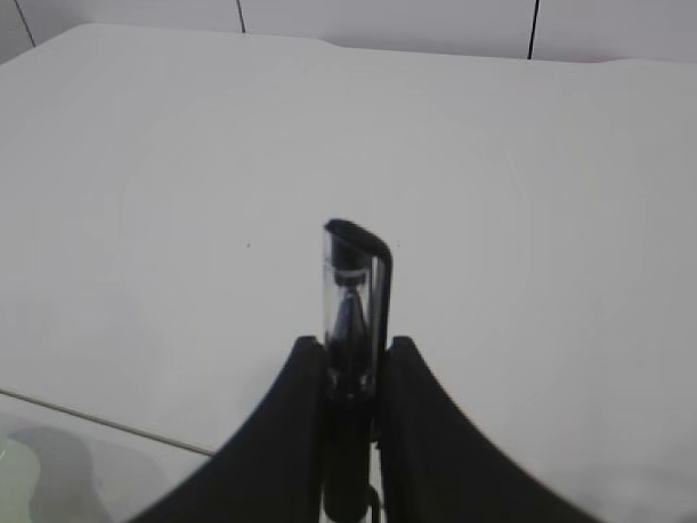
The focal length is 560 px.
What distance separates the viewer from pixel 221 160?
537 mm

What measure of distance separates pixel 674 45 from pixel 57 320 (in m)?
0.668

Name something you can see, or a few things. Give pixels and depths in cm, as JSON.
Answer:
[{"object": "pen", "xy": [354, 314], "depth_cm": 10.6}]

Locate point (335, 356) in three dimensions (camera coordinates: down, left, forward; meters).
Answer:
(0.018, 0.002, 0.108)

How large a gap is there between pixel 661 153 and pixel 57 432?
50.7 cm

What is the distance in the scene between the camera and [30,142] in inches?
23.30

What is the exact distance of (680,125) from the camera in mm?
522

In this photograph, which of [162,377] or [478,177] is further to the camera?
[478,177]

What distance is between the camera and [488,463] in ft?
0.242

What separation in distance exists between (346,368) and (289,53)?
694 mm

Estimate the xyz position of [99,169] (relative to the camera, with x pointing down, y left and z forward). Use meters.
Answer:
(-0.088, 0.238, 0.539)

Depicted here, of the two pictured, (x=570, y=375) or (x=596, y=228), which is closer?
(x=570, y=375)

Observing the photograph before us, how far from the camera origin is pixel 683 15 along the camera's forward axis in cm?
59.1

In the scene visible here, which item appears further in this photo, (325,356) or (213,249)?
(213,249)

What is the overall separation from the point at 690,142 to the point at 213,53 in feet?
1.894

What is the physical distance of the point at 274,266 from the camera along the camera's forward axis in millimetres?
416

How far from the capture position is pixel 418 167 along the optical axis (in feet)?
1.652

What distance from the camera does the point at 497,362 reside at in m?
0.337
